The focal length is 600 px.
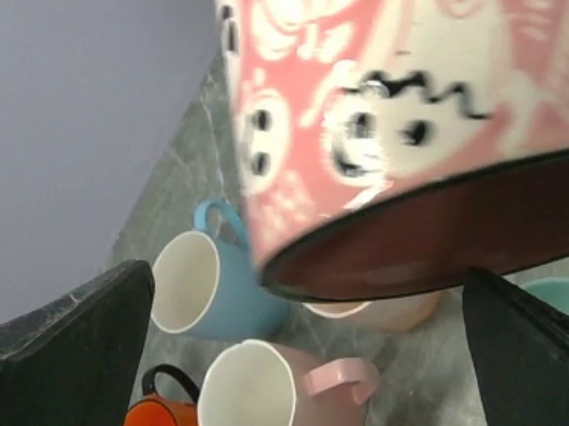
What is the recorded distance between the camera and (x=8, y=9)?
0.573 m

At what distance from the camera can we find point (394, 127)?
79mm

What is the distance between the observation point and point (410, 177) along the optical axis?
0.253 feet

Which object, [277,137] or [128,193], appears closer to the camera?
[277,137]

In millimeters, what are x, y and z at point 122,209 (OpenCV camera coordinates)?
(-195, -5, 729)

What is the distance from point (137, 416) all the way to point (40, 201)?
28.9 cm

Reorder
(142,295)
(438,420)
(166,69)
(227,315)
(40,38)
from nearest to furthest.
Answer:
(142,295)
(438,420)
(227,315)
(40,38)
(166,69)

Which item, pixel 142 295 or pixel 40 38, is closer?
pixel 142 295

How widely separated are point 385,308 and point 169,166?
39.8cm

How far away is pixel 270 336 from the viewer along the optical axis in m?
0.539

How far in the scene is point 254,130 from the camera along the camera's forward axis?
0.097 metres

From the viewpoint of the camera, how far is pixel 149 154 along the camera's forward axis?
0.726 metres

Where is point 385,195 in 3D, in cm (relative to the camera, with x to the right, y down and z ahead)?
(1.3, -0.2, 7.8)

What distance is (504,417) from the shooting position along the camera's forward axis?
0.409 feet

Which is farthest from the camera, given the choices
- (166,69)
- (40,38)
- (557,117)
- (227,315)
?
(166,69)

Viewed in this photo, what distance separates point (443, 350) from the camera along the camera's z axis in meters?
0.436

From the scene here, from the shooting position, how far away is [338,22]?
0.279 feet

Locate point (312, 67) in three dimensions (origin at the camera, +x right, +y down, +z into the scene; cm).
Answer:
(0.4, -2.1, 8.7)

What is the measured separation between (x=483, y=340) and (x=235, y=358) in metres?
0.304

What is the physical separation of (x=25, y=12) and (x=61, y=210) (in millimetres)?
215

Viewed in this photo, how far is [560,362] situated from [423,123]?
5.0 cm

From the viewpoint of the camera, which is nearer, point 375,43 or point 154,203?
point 375,43
